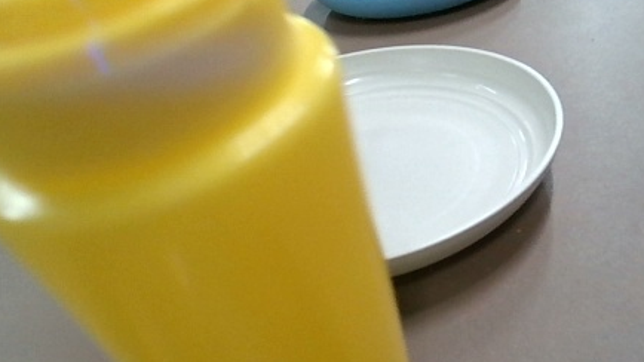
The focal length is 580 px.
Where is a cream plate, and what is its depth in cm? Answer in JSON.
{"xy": [456, 126], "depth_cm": 30.4}
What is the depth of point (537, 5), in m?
0.437
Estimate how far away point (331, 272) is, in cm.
8.5
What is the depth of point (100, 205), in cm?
6.6
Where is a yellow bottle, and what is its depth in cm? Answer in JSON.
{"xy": [159, 158], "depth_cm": 6.6}
